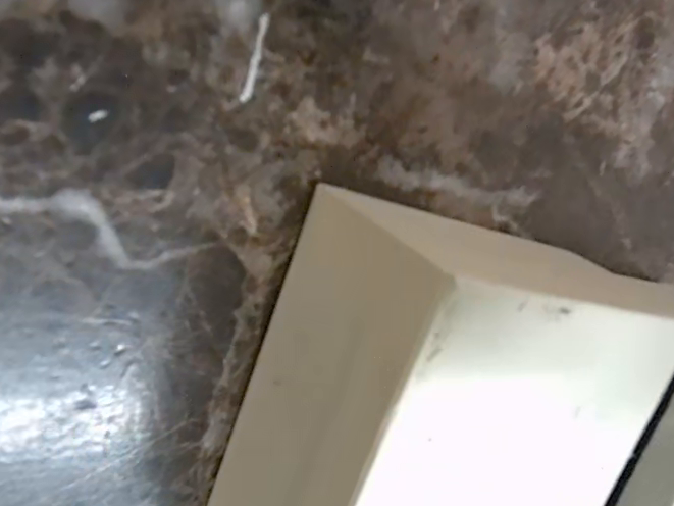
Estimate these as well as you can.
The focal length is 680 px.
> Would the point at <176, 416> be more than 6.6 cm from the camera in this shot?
yep
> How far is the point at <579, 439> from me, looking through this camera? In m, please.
0.134 m
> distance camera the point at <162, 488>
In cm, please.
12.8 cm
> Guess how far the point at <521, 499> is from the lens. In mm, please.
130 mm
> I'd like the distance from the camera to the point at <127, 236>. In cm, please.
10.6 cm
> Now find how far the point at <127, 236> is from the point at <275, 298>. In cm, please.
3.2 cm
